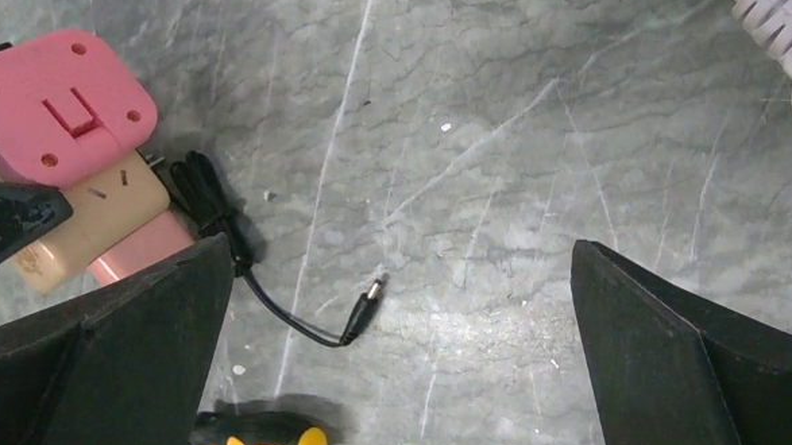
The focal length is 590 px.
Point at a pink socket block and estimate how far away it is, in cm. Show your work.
Location: (50, 103)
Edge pixels: (10, 49), (94, 171)
Size in the image = √((94 - 10)² + (171 - 49)²) = 148 px
Actual size ≈ 5.8 cm
Distance = focal length × actual size / size in the image = 590 × 5.8 / 148 = 23.1 cm
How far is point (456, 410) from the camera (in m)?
0.241
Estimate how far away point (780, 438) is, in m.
0.063
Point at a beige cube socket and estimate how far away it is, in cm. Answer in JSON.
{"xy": [118, 200], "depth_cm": 25.7}
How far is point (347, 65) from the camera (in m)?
0.246
